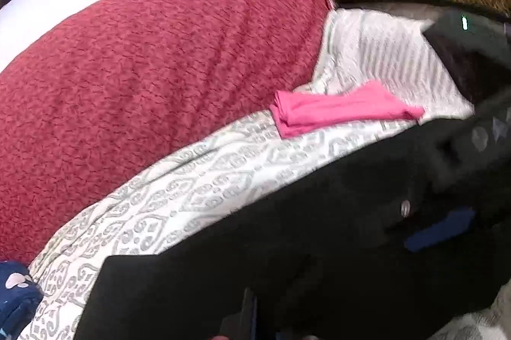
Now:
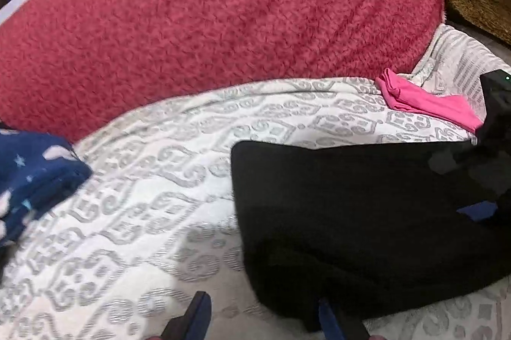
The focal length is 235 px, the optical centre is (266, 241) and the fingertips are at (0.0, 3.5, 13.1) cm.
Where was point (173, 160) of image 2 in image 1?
[86, 278]
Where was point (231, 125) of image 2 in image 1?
[119, 233]
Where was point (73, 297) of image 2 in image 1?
out of view
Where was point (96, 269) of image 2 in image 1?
out of view
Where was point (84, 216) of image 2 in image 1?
[39, 337]
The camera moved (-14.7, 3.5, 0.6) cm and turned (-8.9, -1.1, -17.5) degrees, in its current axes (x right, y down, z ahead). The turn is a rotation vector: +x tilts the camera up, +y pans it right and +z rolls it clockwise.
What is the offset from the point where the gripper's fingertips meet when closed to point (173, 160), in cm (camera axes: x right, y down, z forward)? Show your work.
Match in image 1: (86, 278)
Lens distortion: too large to triangulate
Depth by eye: about 25.4 cm
Right of the camera: about -11.1 cm
Down from the camera: about -9.8 cm
Offset = (right, down, depth) - fingertips = (-11.1, -9.8, 25.4) - (0.0, 3.5, 13.1) = (-11.1, -13.3, 12.3) cm
Between the fingers? no
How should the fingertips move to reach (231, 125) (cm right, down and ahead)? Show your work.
Match in image 1: (119, 233)
Lens distortion: too large to triangulate
Depth by eye: about 29.3 cm
Right of the camera: about -4.8 cm
Down from the camera: about -16.0 cm
Offset = (right, down, depth) - fingertips = (-4.8, -16.0, 29.3) - (0.0, 3.5, 13.1) = (-4.8, -19.5, 16.2) cm
Between the fingers? no
